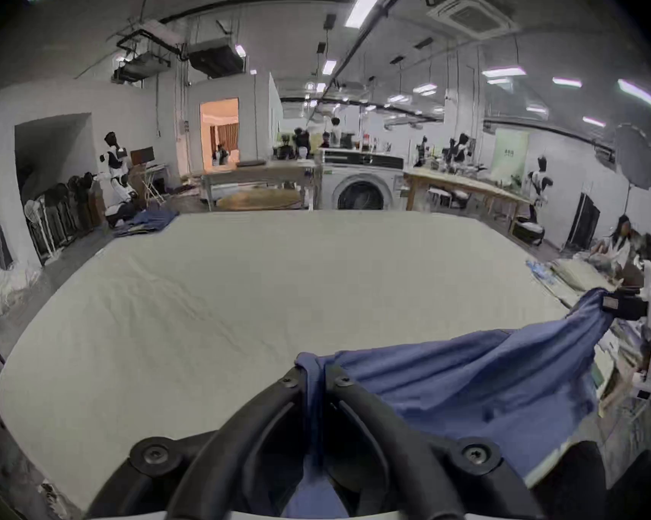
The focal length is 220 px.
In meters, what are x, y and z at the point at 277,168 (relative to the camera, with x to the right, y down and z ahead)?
(-0.310, -0.617, 1.343)

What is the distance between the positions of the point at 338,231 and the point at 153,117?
6307mm

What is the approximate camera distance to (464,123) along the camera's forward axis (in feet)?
15.552

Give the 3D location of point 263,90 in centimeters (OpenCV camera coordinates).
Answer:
(-156.9, -463.2, 456.2)

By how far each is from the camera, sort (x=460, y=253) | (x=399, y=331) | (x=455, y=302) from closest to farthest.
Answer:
(x=399, y=331), (x=455, y=302), (x=460, y=253)

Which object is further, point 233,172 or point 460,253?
point 233,172

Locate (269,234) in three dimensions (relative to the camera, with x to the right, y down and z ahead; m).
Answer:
(-0.193, -0.089, 0.731)

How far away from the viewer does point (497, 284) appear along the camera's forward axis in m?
0.541

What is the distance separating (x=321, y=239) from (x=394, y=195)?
1035mm

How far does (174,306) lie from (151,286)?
0.129 meters

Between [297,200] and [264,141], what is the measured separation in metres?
4.775

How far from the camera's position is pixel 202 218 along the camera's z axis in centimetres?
88.7

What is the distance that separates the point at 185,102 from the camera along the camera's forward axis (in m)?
4.038

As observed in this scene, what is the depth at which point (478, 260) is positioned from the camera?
0.668m

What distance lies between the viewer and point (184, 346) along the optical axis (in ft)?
0.978

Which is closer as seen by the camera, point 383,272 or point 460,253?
point 383,272

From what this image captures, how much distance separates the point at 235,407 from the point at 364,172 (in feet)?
4.796

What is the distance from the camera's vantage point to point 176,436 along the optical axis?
0.550 feet

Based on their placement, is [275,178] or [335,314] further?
[275,178]

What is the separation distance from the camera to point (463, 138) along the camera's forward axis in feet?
10.968

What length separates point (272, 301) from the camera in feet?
1.397

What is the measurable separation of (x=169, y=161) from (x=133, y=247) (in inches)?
218.21

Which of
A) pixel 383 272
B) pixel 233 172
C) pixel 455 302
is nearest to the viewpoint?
pixel 455 302
